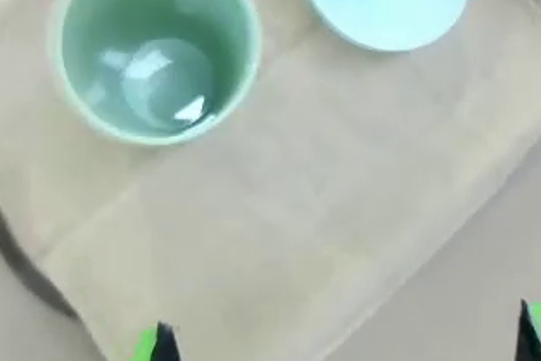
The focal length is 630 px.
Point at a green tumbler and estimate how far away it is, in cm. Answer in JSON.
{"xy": [158, 44], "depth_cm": 40.8}
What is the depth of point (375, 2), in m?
0.387
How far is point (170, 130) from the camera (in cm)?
40.4
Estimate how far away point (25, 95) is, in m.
0.386
